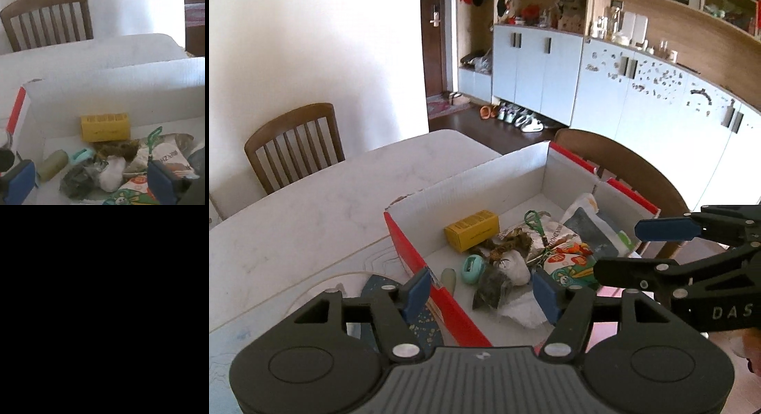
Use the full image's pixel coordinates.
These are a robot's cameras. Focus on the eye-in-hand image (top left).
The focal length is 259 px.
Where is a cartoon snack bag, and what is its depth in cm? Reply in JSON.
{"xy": [128, 199], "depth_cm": 24.4}
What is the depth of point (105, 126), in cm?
36.5
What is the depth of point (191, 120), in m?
0.39
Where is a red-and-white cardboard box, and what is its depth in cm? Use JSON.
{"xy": [118, 89], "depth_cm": 36.6}
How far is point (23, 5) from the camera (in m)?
1.19
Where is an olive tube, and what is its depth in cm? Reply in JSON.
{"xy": [52, 164], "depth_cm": 35.3}
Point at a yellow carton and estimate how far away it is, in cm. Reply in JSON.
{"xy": [104, 131], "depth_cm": 36.7}
